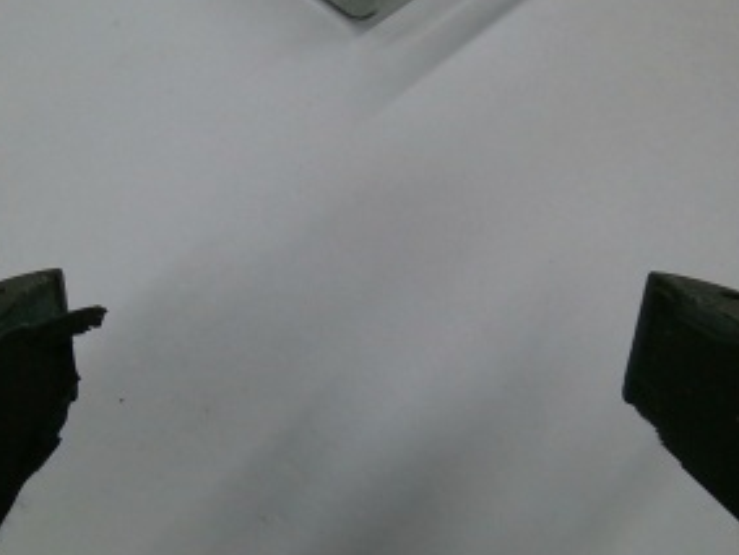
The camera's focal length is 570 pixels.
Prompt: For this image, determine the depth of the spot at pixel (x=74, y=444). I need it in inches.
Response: 5.1 inches

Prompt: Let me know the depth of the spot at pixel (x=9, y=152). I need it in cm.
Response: 16.6 centimeters

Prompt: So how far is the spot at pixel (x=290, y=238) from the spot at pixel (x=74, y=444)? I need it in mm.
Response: 76 millimeters

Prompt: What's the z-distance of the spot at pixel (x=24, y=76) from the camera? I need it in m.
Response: 0.178 meters

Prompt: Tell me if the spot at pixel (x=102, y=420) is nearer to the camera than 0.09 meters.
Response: No

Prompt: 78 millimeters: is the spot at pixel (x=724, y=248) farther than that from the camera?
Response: Yes

